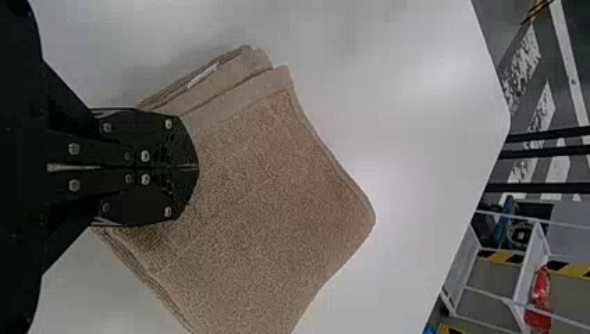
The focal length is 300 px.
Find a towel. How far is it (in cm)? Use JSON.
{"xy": [272, 202], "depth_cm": 22.9}
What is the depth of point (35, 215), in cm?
10.0
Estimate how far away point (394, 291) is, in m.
0.366
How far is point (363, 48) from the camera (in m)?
0.353
